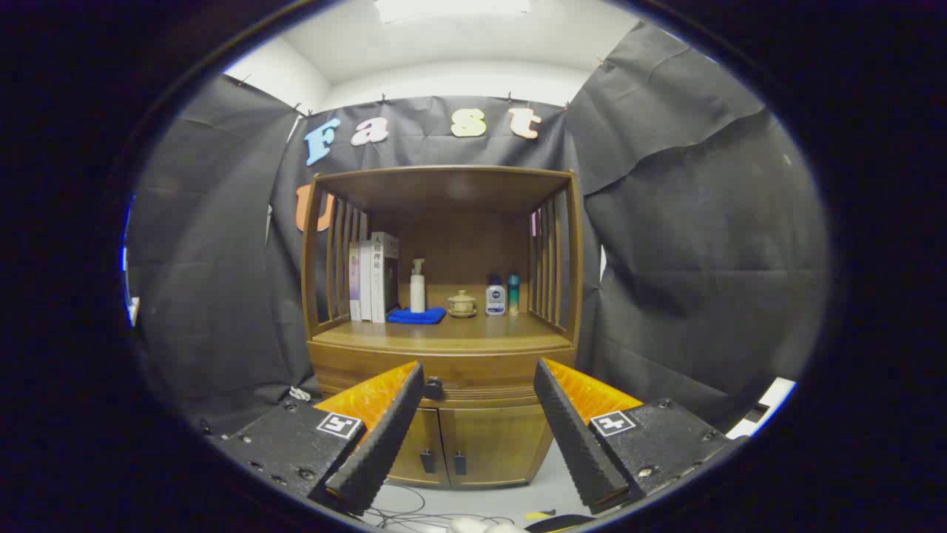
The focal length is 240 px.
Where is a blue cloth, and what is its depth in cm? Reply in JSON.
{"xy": [402, 317], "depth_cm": 60.1}
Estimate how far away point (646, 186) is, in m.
0.666
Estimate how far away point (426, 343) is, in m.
0.453
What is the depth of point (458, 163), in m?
1.132
